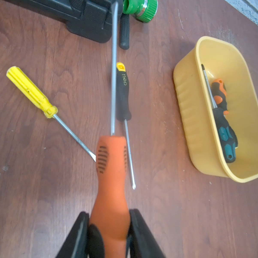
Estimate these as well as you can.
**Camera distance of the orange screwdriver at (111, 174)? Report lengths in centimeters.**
7.3 cm

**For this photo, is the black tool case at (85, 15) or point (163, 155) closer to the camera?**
the black tool case at (85, 15)

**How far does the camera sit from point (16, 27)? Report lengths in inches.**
7.2 in

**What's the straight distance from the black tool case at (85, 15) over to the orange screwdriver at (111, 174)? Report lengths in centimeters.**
21.2 cm

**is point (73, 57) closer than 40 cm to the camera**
yes

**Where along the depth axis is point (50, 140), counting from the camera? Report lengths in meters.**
0.178 m

